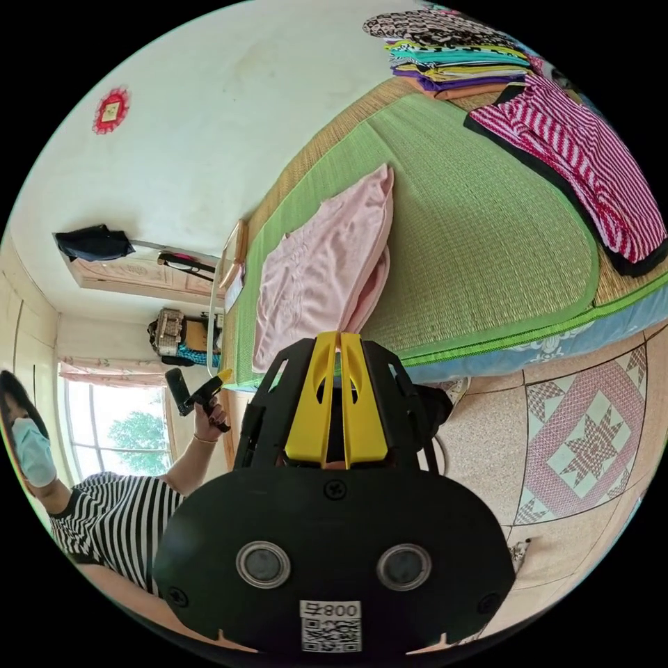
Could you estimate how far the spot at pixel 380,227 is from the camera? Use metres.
Approx. 0.296 m.

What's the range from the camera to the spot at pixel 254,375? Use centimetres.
Approx. 65.5 cm.

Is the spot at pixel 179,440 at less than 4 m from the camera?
Yep.

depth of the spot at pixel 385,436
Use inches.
Approx. 2.5 in.

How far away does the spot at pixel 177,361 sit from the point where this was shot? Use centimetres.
Approx. 213.3 cm.

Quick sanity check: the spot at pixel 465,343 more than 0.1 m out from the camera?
Yep.

